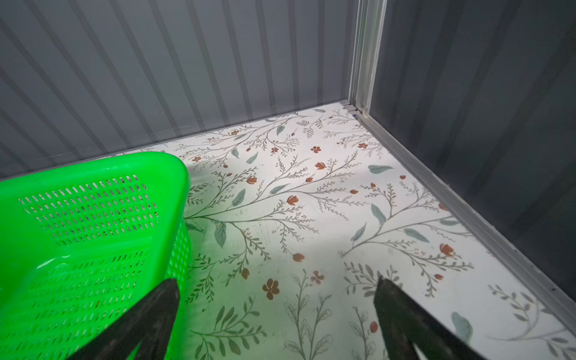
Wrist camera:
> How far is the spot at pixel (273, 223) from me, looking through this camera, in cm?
It's roughly 24.4 centimeters from the lens.
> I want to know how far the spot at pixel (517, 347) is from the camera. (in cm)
14.4 centimeters, roughly.
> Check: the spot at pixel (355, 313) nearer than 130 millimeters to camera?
No
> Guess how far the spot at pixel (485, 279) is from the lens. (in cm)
Maybe 17.6 centimeters.
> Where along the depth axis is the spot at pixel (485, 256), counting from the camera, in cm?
Looks like 18.9 centimeters.
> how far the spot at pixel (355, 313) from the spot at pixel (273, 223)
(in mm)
Around 116 millimeters, point to point.
